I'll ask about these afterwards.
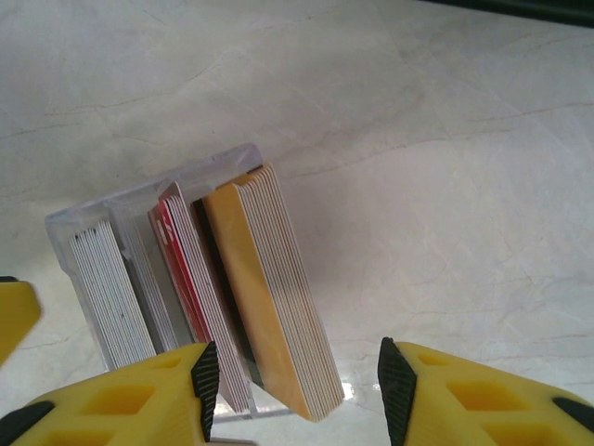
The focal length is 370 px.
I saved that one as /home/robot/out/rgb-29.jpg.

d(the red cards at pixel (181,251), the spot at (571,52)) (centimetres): 20
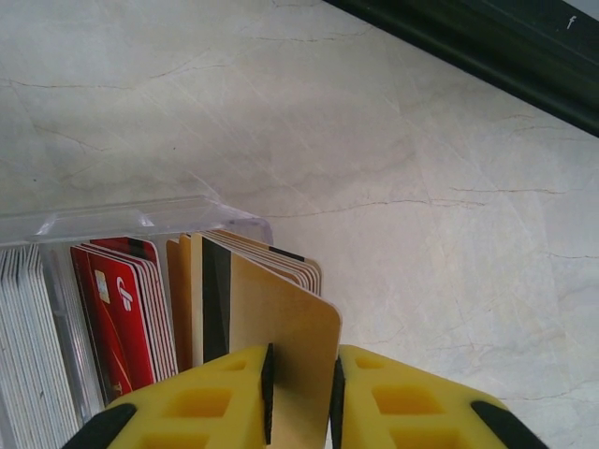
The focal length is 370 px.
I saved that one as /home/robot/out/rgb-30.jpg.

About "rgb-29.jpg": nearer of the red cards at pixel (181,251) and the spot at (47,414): spot at (47,414)
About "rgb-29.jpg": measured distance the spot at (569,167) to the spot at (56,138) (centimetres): 27
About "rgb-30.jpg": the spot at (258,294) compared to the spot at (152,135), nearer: spot at (258,294)
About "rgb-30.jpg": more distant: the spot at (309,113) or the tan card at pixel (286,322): spot at (309,113)
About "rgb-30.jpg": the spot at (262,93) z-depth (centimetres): 16
